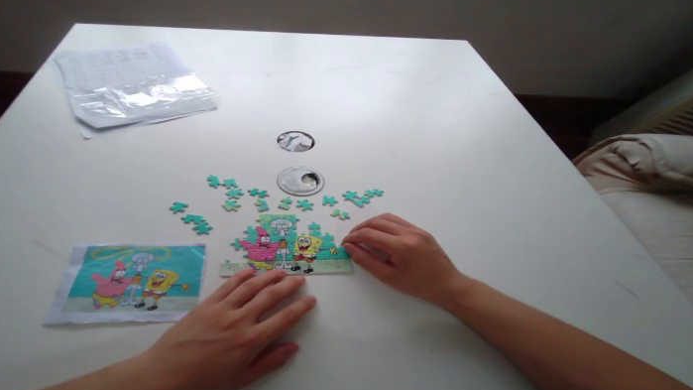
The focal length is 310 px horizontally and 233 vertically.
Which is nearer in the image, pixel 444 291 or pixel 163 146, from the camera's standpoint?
pixel 444 291

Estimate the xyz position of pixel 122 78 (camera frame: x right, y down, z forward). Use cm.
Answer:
(-40.6, -28.2, 50.1)

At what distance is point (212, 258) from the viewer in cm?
33.9

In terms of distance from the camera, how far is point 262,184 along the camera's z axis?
0.42 metres

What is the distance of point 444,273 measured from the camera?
1.075ft

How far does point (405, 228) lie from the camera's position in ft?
1.13

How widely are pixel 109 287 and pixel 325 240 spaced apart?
0.825 feet

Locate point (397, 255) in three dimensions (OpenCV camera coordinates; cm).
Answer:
(4.9, 8.1, 32.6)

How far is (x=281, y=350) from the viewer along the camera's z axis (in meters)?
0.28

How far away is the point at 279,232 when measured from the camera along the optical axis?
0.38 metres

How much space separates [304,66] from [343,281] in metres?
0.56

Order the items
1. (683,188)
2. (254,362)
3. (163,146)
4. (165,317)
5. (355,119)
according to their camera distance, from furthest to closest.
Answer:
1. (683,188)
2. (355,119)
3. (163,146)
4. (165,317)
5. (254,362)

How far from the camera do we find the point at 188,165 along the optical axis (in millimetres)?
414

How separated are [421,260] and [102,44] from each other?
0.79 metres

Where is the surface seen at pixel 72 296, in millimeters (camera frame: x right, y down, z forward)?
(-288, 143, 280)

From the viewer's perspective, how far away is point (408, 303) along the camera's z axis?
355mm

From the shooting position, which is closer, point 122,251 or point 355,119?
point 122,251

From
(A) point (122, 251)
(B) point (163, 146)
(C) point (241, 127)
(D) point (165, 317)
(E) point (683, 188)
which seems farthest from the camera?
(E) point (683, 188)

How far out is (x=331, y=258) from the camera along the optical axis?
37.0 centimetres

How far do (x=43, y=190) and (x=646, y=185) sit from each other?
1.63 metres

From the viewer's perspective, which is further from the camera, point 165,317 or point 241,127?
point 241,127

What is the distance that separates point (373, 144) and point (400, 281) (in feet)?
0.94

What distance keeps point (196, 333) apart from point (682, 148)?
153.1cm
